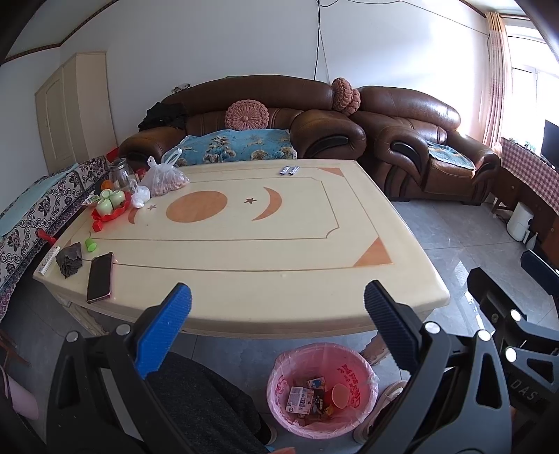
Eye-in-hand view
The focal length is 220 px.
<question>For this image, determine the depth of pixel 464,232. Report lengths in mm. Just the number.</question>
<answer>1202</answer>
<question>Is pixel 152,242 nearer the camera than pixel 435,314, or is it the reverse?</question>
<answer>pixel 152,242</answer>
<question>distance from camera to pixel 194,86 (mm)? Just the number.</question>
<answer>1674</answer>
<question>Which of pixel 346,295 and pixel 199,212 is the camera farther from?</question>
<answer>pixel 199,212</answer>
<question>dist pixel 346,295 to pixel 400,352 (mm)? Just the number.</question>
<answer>329</answer>
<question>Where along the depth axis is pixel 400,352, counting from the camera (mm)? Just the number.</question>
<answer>69</answer>
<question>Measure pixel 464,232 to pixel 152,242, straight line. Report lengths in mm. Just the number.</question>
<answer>1907</answer>
